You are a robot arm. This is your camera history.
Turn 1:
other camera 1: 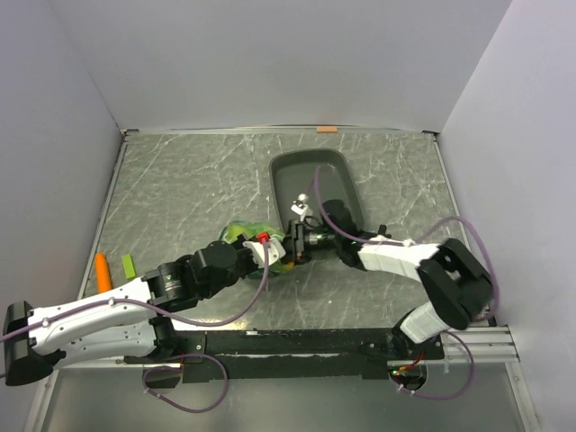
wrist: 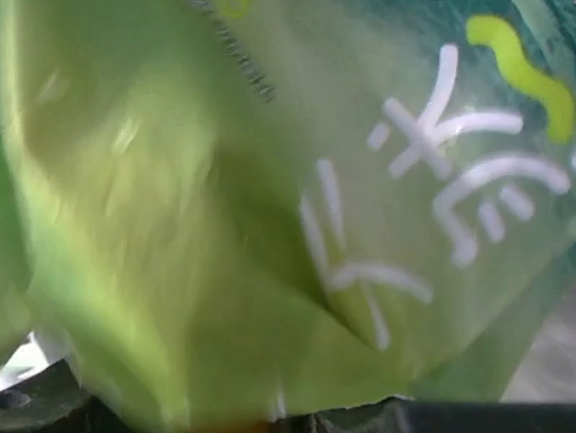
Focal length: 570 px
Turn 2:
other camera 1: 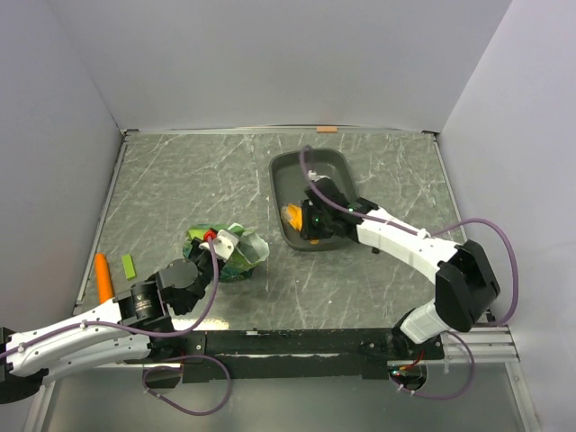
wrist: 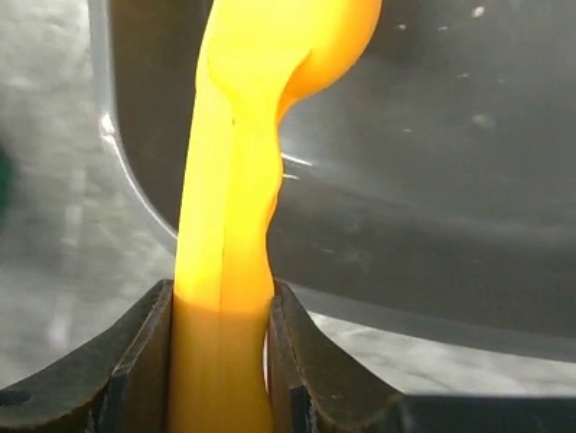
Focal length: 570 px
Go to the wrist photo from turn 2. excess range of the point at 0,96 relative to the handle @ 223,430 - 15 cm
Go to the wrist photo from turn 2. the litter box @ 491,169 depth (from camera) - 22 cm
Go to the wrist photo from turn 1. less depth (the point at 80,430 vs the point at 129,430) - the point at 80,430
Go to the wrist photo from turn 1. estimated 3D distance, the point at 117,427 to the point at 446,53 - 8 cm
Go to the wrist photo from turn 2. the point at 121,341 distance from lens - 10 cm
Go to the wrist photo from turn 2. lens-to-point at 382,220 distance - 23 cm
